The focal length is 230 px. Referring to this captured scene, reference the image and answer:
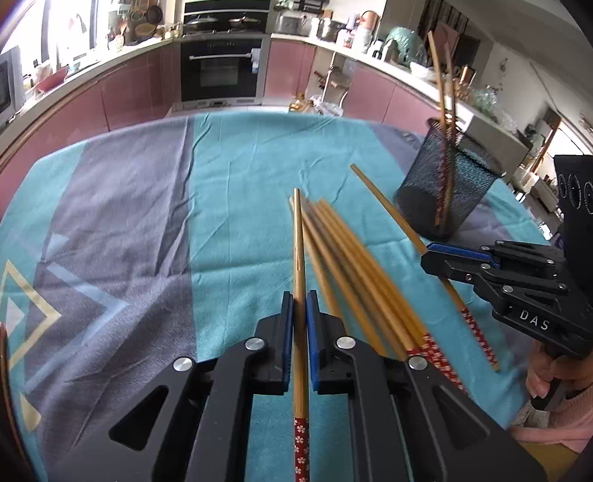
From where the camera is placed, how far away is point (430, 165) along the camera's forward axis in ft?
0.559

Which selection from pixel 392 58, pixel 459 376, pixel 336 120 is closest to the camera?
pixel 459 376

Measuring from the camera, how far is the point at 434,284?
6.73 inches

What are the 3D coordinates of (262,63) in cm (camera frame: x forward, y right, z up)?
(170.4, -32.0, 166.1)

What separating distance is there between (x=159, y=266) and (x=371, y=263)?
155mm

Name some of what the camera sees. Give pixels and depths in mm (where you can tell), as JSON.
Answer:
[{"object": "oven", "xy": [220, 69], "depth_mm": 1657}, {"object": "pink sleeve", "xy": [581, 412]}]

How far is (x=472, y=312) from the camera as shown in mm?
158

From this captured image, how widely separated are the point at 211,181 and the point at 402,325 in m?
0.198

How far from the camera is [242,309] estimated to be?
0.136 metres

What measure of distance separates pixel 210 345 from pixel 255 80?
93.95 inches

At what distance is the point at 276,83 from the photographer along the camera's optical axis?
1.921 metres

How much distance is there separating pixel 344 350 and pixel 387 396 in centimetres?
2.5

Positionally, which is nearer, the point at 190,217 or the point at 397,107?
the point at 190,217

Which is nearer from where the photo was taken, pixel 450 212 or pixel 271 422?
pixel 271 422

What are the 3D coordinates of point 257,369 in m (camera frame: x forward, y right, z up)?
(0.070, -0.013, -0.044)

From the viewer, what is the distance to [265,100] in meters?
2.054

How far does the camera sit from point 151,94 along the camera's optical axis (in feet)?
3.977

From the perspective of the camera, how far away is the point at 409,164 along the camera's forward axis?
285 mm
